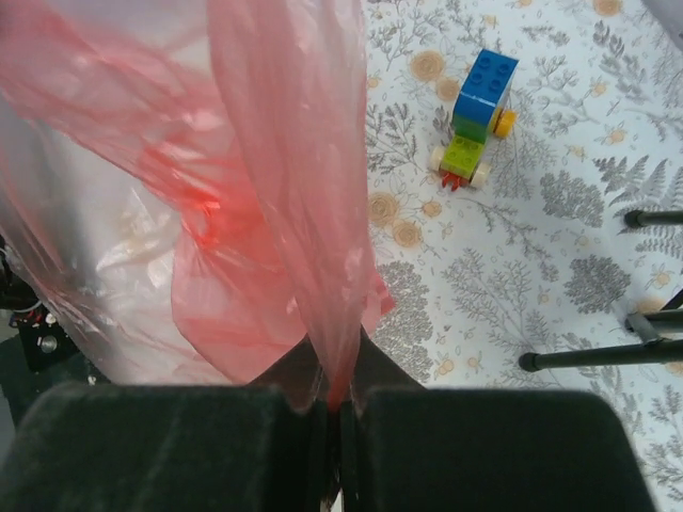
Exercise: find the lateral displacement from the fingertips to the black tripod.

Roughly 19.5cm right for the black tripod.

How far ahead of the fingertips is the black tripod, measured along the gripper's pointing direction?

About 4.2cm.

